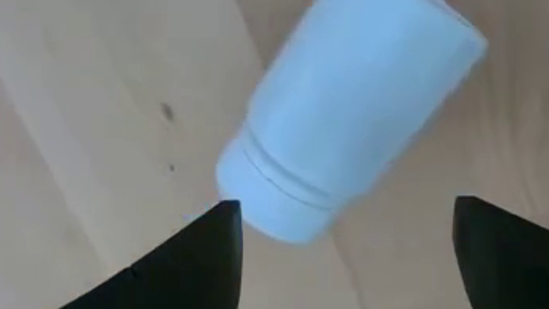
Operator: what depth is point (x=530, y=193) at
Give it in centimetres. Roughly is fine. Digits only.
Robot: 15
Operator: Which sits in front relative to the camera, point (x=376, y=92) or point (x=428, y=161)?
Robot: point (x=376, y=92)
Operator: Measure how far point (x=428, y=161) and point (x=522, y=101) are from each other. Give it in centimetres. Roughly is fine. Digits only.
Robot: 3
